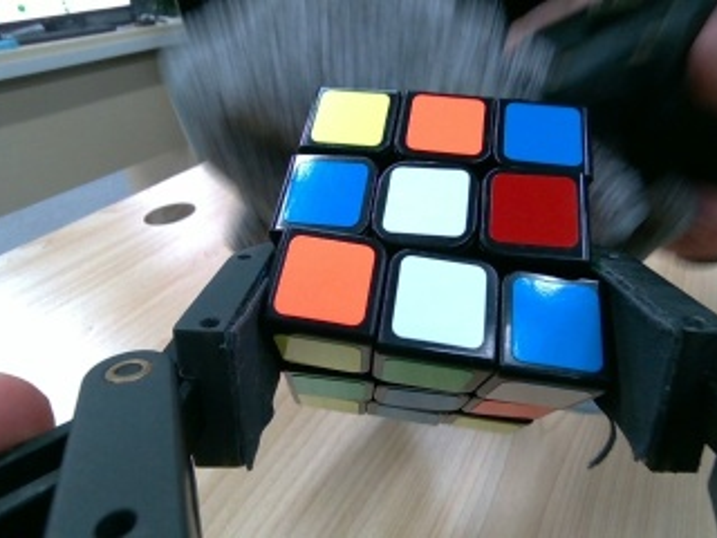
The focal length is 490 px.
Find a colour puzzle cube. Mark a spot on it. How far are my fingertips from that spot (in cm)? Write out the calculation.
Where the fingertips would meet: at (420, 296), depth ≈ 11.2 cm
Colour puzzle cube: at (433, 314), depth ≈ 8.6 cm
Ahead = object depth - fingertip depth = 8.6 - 11.2 = -2.6 cm
Right of the fingertips ≈ 0.0 cm
Down from the fingertips ≈ 0.2 cm
Distance = sqrt(ahead^2 + right^2 + down^2) = sqrt((-2.6)^2 + 0.0^2 + 0.2^2) = 2.6 cm
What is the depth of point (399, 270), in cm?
8.9
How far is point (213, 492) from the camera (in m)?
0.211
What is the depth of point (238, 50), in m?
0.144
